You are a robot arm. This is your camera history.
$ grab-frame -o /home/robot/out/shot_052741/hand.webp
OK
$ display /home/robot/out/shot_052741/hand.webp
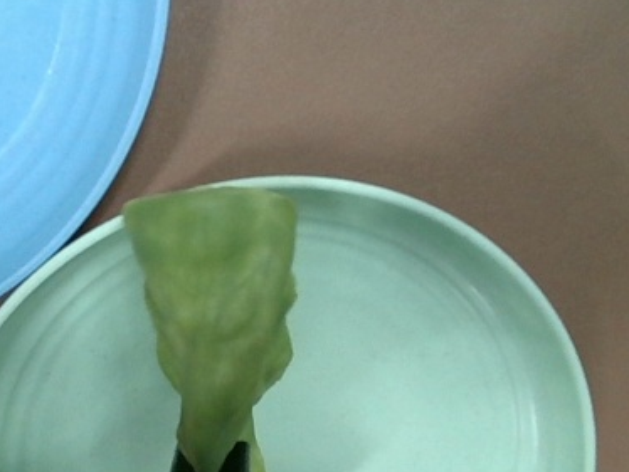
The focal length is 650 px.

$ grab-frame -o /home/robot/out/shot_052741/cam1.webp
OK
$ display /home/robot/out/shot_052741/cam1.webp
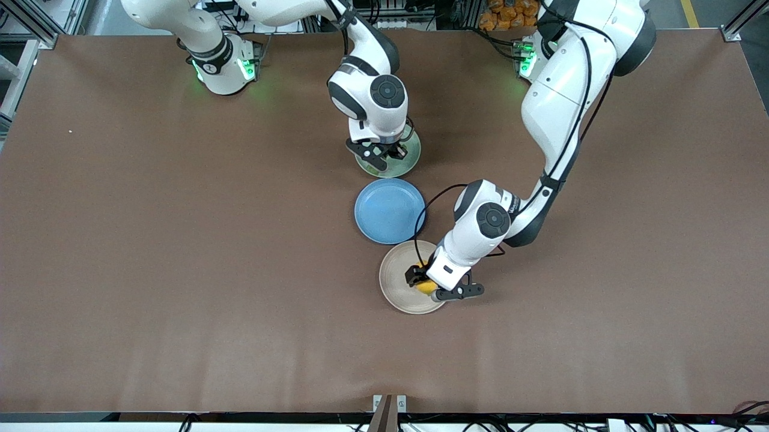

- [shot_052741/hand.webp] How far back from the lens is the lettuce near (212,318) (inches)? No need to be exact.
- 5 inches
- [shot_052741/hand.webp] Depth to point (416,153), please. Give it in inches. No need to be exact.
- 8 inches
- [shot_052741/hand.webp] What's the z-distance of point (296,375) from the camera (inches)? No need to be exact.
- 8 inches
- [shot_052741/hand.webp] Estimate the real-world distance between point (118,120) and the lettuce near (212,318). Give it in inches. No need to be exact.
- 2 inches
